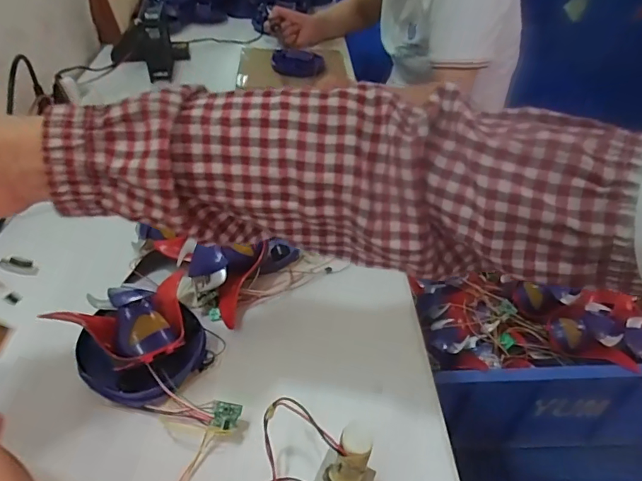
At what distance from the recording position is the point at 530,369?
2.010 feet

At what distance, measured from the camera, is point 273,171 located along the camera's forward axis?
26.8cm

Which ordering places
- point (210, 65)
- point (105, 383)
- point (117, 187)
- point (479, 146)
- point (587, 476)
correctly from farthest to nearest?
point (210, 65) > point (587, 476) > point (105, 383) > point (117, 187) > point (479, 146)

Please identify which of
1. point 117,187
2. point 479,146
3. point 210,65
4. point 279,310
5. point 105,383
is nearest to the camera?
point 479,146

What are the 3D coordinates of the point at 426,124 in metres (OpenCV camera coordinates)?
(0.058, -0.064, 0.254)

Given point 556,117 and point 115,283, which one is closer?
point 556,117

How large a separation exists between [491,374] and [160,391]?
418 mm

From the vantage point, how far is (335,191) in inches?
10.57

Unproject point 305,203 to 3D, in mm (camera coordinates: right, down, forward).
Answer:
(-9, -22, 274)

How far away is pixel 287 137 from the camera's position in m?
0.26

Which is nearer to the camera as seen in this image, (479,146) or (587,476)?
(479,146)

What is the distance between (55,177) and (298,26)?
2.912ft

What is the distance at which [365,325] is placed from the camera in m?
0.49

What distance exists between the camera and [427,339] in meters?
0.67

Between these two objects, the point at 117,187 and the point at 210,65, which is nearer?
the point at 117,187

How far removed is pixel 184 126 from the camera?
0.26m

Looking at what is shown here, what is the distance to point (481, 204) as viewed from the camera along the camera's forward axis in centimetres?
24.3

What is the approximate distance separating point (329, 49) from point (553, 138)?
91.9 centimetres

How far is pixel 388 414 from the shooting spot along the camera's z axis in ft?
1.36

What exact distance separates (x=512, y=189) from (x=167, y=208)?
0.19 m

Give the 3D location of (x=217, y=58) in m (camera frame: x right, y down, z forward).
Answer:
(-0.222, -0.390, 0.986)

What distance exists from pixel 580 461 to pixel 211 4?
1.23 m

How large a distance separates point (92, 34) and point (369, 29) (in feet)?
2.07
